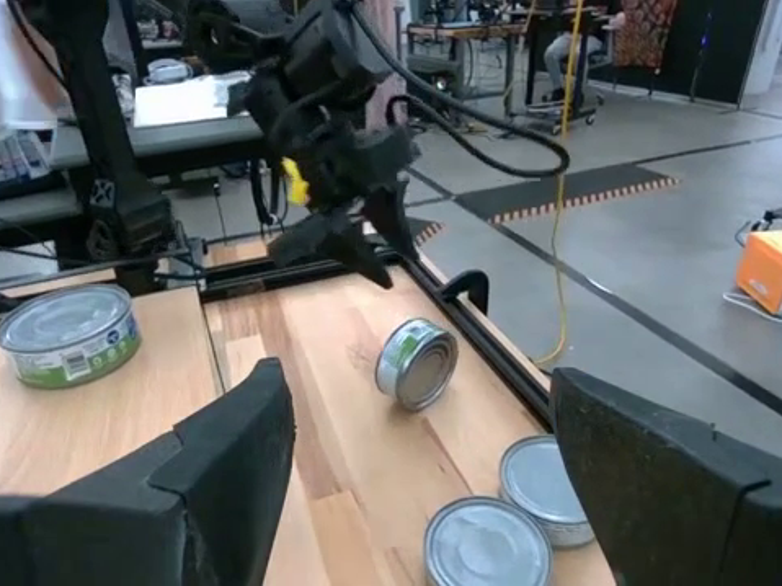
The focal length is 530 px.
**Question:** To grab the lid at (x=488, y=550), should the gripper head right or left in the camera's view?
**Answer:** right

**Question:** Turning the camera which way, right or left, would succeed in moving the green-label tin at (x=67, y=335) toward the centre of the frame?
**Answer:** left

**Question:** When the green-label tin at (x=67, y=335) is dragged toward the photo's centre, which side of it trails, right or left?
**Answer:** left

